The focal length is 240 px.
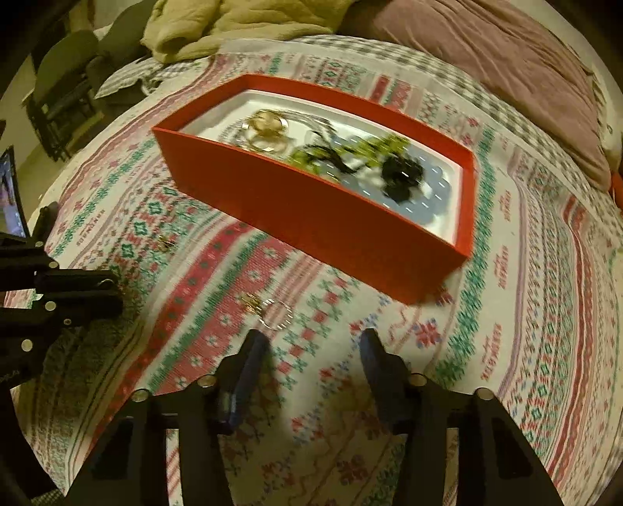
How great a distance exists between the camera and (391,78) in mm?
221

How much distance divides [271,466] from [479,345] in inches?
5.21

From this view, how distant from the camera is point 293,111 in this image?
0.455 ft

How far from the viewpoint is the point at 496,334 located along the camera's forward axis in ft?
0.38

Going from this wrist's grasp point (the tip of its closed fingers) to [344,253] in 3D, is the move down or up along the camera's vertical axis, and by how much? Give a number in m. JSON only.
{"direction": "up", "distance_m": 0.046}

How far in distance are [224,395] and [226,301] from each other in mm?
59

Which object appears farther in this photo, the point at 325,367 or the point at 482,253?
the point at 482,253

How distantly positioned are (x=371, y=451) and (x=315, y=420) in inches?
1.34

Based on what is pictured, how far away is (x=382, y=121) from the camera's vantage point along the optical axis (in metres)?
0.13

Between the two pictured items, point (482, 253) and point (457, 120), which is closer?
point (482, 253)

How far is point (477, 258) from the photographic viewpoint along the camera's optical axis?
144 mm

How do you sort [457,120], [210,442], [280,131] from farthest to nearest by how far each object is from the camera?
1. [457,120]
2. [280,131]
3. [210,442]

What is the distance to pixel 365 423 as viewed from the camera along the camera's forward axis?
0.10 meters

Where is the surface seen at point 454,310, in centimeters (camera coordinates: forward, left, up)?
(12.5, -8.5, -2.2)

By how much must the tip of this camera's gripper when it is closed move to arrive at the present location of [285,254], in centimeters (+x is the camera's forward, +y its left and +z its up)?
(0.3, 1.6, 4.7)

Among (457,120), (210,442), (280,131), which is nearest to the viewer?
(210,442)

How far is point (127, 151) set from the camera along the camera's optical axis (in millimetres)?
174

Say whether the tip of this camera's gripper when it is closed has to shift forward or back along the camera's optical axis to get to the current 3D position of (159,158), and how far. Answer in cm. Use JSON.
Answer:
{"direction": "forward", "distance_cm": 3.2}

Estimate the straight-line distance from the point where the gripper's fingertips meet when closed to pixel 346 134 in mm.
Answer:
124

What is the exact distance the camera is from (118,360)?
0.10 metres

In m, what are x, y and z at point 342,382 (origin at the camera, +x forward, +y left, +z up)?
(0.108, -0.015, -0.053)

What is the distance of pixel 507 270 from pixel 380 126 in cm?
13.9

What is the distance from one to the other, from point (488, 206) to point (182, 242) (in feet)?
0.78

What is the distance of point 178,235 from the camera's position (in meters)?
0.13

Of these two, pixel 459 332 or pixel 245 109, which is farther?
pixel 245 109

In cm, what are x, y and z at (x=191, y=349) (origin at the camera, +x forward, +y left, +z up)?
(11.0, 6.3, -3.9)

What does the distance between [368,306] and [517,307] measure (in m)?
0.12
